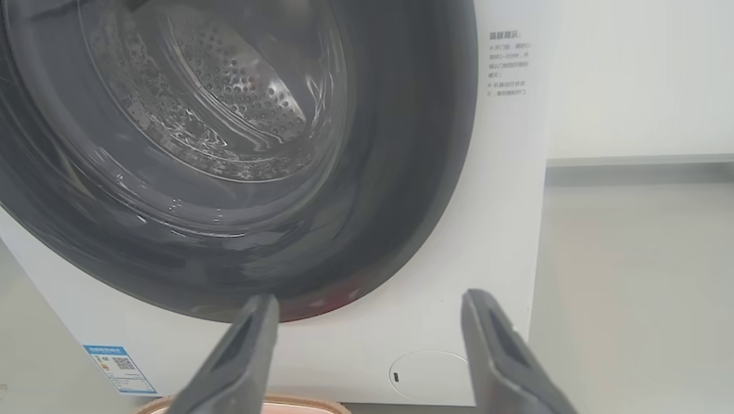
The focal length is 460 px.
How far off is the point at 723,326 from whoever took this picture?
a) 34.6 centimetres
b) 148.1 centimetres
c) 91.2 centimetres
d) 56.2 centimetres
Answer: d)
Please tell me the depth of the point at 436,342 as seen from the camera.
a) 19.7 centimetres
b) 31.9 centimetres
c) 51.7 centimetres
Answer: c)
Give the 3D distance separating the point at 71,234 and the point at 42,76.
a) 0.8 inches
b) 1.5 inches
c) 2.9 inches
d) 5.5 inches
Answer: d)
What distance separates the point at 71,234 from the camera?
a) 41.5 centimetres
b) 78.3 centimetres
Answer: a)
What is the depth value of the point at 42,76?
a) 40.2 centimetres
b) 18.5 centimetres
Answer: a)
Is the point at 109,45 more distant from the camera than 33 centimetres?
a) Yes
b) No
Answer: a)
